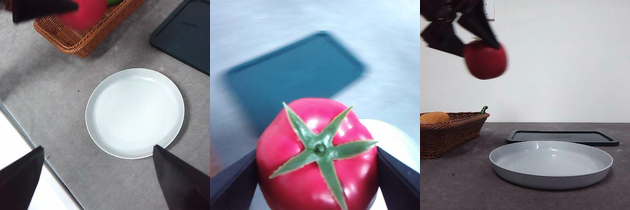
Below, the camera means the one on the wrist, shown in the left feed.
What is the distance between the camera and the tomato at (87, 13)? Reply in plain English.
Depth: 28.5 cm.
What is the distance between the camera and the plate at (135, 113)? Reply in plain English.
Depth: 38.4 cm.
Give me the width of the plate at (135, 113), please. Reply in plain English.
Best guess: 18.6 cm.
